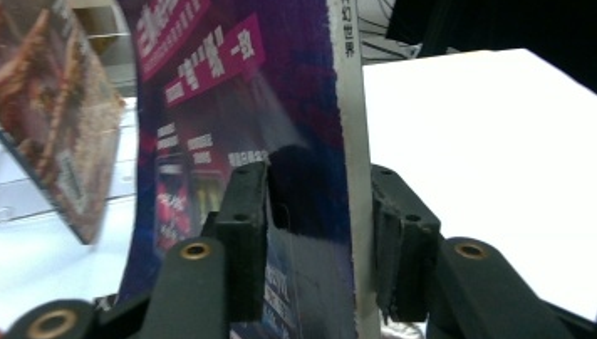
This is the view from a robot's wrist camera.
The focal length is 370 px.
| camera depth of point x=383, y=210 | 8.5 cm |
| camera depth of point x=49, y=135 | 23.4 cm |
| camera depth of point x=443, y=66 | 52.4 cm |
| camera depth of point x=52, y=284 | 25.3 cm |
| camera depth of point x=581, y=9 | 107.3 cm |
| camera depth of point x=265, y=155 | 11.8 cm |
